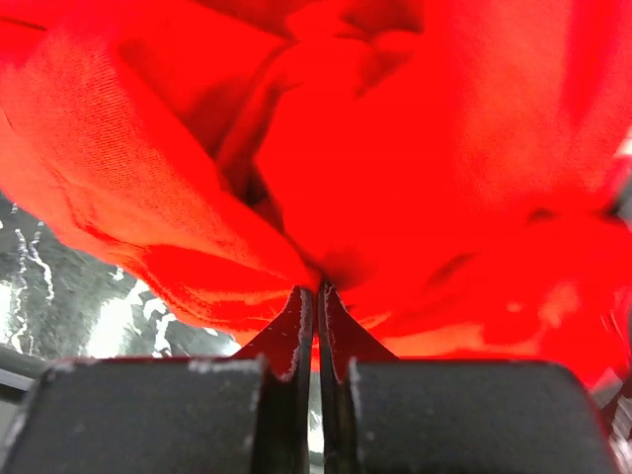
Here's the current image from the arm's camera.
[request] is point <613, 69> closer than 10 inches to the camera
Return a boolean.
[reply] True
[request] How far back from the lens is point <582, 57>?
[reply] ~5.8 inches.
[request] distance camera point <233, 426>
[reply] ~1.2 inches.
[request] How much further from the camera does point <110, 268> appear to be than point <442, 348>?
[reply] ~1.2 inches.
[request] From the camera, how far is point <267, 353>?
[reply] ~3.3 inches.
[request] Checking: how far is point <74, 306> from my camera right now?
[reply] ~8.5 inches.
